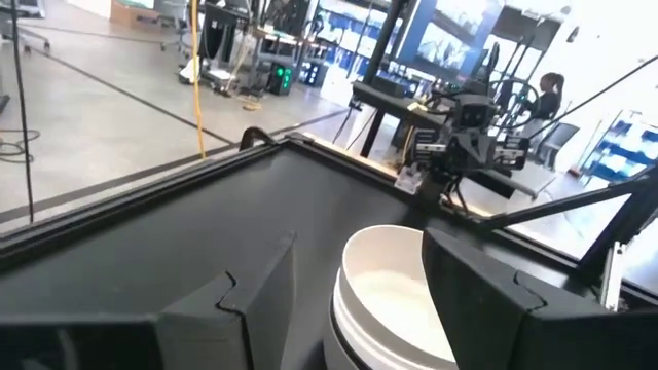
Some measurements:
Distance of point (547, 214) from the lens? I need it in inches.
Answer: 27.7
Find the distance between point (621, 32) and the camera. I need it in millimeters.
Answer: 3998
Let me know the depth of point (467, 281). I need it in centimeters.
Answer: 7.6
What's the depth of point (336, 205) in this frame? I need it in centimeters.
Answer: 64.5
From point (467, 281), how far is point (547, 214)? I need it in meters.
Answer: 0.759
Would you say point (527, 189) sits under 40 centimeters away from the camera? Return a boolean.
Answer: false
